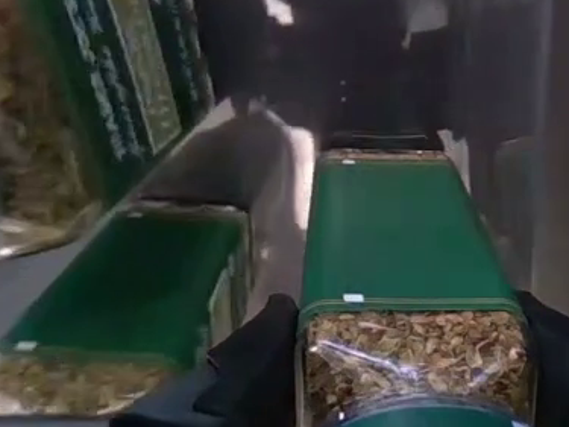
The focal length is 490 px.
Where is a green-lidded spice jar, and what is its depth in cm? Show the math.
Position in the image: (418, 374)
Opposite edges: (299, 326), (527, 326)
Apparent size = 527 - 299 = 228 px
Actual size ~ 3.9 cm
Distance from the camera = focal length * actual size / apparent size = 490 * 3.9 / 228 = 8.4 cm
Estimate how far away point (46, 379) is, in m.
0.098
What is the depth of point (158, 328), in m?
0.112
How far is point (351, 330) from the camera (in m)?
0.081
